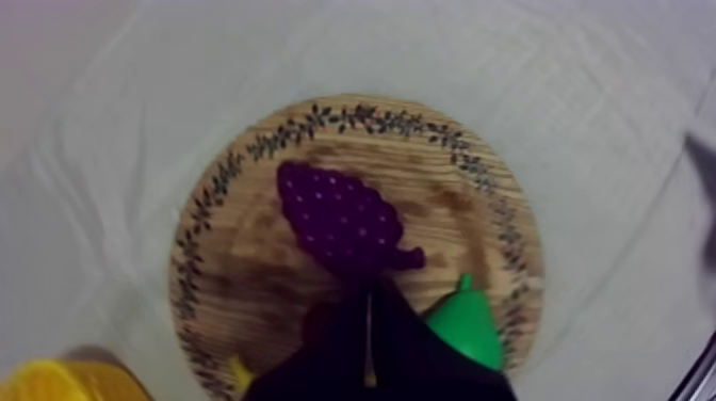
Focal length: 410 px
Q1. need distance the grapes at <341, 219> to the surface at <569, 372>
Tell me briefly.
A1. About 9.8 in.

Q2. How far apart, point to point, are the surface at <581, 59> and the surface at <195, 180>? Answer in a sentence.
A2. It's about 15.6 in.

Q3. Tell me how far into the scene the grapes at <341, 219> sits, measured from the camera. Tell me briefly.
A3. Estimated at 11.8 in.

